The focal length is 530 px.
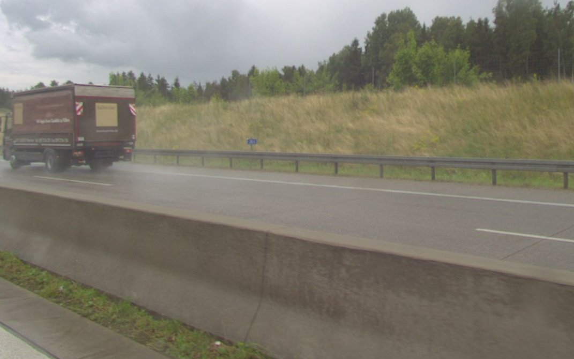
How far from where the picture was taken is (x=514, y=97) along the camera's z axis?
21.9 meters

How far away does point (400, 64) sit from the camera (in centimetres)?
2954

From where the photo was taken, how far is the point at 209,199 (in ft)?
41.7

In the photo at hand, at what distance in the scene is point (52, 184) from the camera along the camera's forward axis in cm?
1699

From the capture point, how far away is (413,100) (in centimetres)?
2547

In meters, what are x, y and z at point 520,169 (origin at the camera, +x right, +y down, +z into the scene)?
(8.00, -0.33, 17.91)

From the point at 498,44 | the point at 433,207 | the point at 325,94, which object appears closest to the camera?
the point at 433,207

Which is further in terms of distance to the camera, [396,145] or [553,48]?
[553,48]

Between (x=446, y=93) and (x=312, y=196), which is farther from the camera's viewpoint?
(x=446, y=93)

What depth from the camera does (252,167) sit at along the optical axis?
77.7 ft

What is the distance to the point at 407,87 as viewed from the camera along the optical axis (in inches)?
1054

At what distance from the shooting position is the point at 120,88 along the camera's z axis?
768 inches

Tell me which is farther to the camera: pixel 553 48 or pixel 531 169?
pixel 553 48

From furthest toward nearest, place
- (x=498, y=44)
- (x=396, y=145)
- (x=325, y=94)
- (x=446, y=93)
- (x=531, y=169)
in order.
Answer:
(x=498, y=44), (x=325, y=94), (x=446, y=93), (x=396, y=145), (x=531, y=169)

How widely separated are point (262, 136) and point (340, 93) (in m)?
4.98

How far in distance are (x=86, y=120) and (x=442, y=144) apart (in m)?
13.6

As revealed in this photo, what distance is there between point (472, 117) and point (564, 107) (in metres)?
3.50

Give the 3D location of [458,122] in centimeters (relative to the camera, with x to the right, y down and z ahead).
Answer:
(727, -234, 2213)

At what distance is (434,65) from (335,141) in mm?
7264

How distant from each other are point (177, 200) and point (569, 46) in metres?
68.2

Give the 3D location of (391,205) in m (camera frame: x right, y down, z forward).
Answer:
(2.14, 0.52, 10.95)

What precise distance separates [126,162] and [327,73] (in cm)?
1944

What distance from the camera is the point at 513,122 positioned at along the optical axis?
20.7 m
